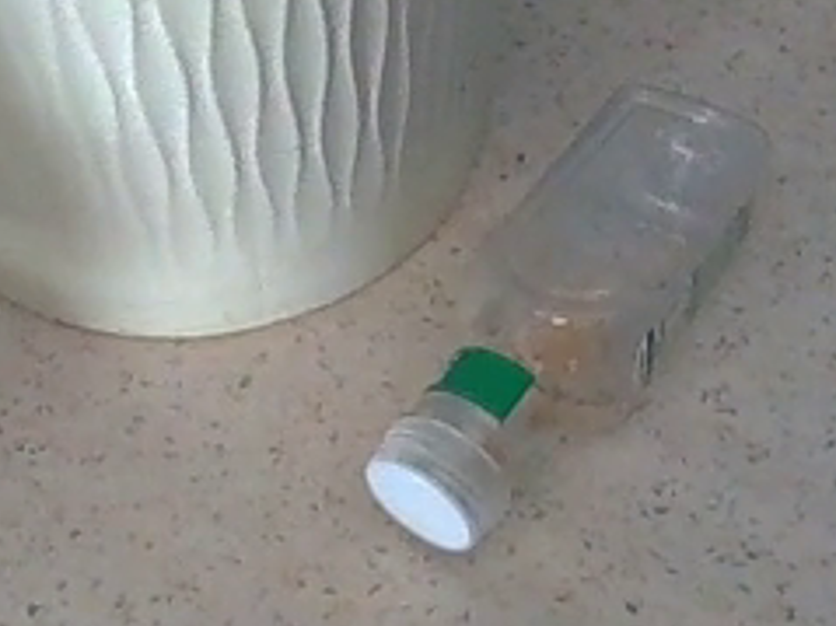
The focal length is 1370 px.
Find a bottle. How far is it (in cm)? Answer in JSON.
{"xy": [631, 229], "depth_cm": 43.4}
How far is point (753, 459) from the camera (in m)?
0.423
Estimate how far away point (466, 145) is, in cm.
48.0
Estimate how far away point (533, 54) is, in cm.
54.6
